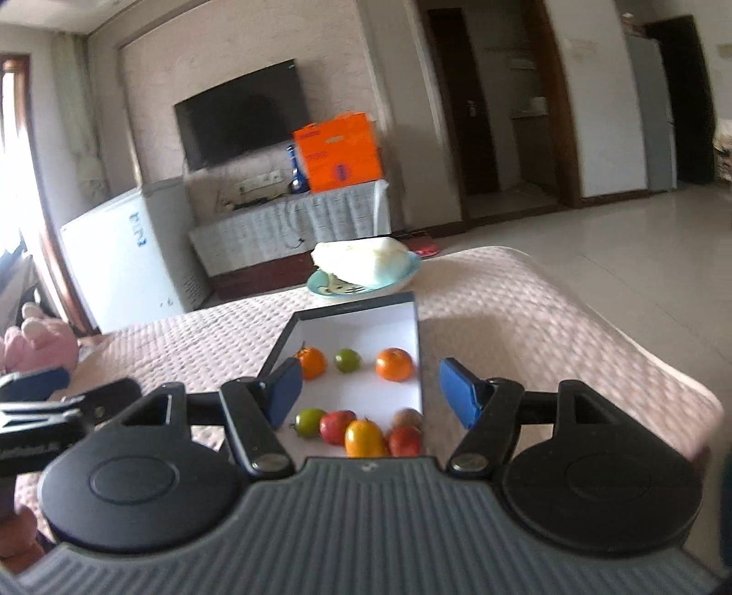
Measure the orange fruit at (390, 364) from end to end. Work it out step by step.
Physical span ~ 4.0 cm
Opposite edges: (375, 364), (413, 364)
Span in the image = 413 - 375 = 38 px
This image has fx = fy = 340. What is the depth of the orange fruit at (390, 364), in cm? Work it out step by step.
Depth = focal length * physical span / span in the image = 340 * 4.0 / 38 = 35.8 cm
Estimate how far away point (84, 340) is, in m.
0.684
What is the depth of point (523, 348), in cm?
35.3
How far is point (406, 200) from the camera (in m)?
2.248
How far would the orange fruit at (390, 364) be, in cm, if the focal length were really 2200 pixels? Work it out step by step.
Depth = focal length * physical span / span in the image = 2200 * 4.0 / 38 = 231.6 cm
